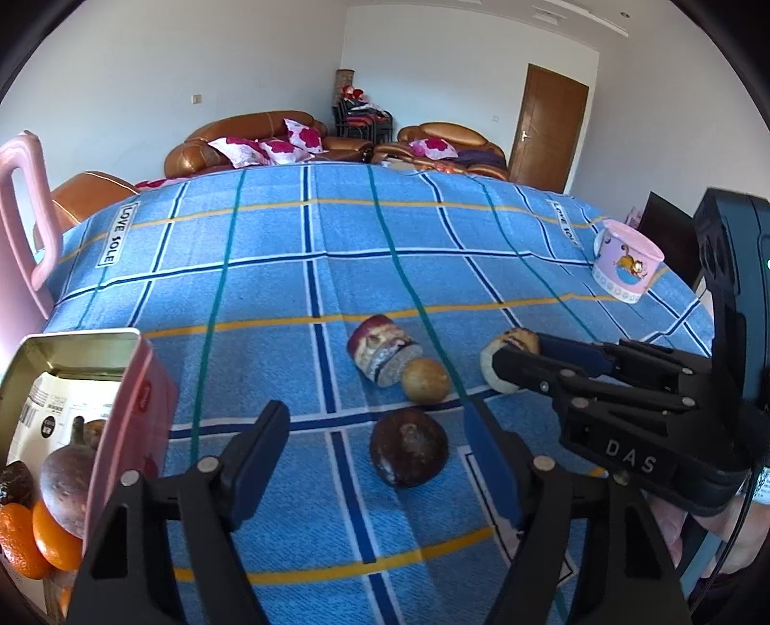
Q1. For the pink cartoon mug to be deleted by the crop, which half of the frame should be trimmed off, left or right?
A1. right

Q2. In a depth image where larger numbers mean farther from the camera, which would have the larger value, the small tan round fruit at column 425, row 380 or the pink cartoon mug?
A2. the pink cartoon mug

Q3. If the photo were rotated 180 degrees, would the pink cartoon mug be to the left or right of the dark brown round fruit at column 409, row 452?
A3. left

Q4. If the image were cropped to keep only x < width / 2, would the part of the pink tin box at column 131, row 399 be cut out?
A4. no

